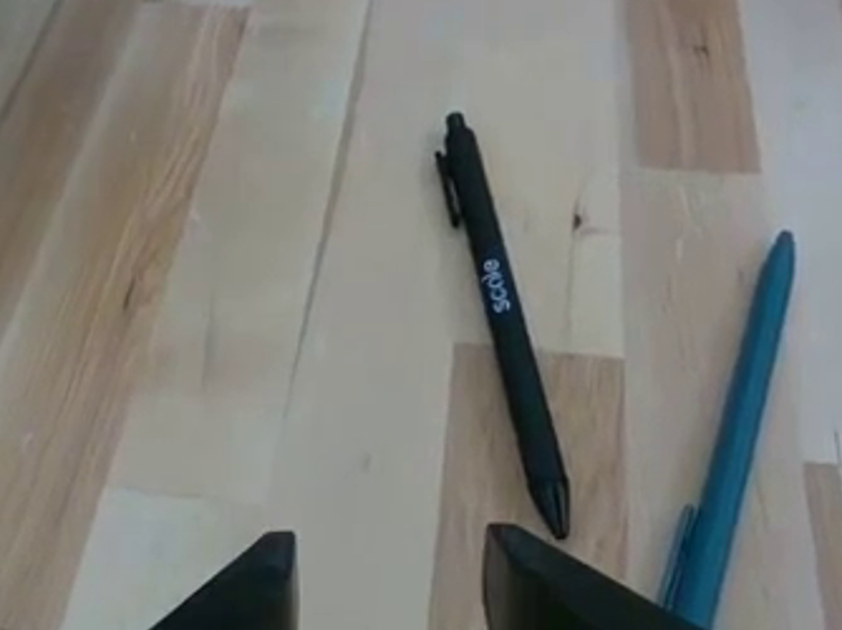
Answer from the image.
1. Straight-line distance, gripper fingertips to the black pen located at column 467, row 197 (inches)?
6.7 inches.
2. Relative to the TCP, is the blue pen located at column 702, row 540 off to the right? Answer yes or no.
Yes.
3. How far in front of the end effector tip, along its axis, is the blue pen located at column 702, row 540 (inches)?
3.0 inches.
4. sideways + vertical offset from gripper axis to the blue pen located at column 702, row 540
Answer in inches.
3.3 inches right, then 1.5 inches down.
